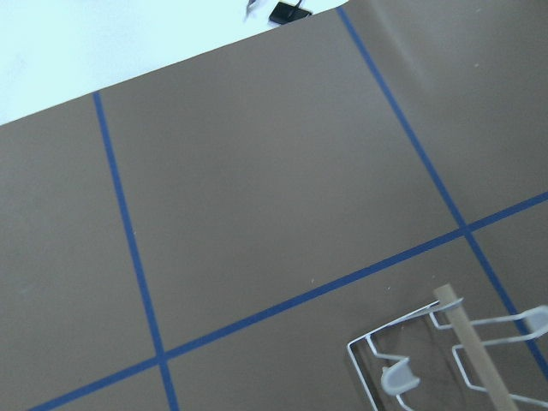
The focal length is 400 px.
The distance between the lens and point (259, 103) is 567 mm.
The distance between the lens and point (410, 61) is 574 mm.
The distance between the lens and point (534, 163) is 513 mm.
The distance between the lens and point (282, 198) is 516 mm.
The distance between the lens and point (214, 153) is 544 mm.
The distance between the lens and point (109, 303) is 485 mm.
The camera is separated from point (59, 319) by 481 mm.
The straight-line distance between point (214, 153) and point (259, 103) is 99 mm.
